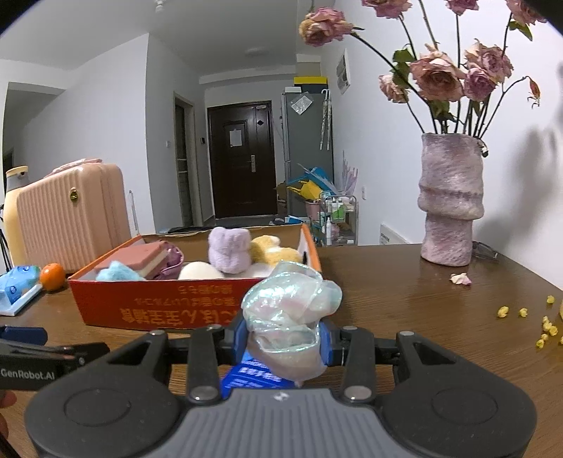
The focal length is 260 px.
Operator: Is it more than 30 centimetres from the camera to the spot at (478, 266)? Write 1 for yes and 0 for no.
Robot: 1
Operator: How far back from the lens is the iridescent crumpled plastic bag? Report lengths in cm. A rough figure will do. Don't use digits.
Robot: Twelve centimetres.
